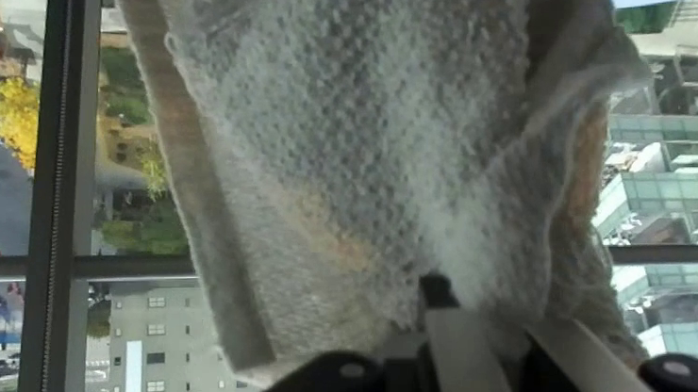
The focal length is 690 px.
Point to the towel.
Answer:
(385, 72)

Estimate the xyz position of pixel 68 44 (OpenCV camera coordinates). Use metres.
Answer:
(-0.453, -0.244, 1.124)

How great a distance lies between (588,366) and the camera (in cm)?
11.5

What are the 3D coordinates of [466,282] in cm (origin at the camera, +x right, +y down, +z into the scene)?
(2.4, 1.8, 14.2)

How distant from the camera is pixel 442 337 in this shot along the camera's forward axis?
0.13 m

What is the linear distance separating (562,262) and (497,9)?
5.2 cm

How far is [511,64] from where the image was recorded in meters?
0.14

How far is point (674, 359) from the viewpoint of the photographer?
4.90 inches

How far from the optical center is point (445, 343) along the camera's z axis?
0.13m

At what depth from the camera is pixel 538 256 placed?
0.13 m

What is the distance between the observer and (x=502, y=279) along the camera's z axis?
0.444 ft

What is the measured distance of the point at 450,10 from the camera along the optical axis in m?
0.14
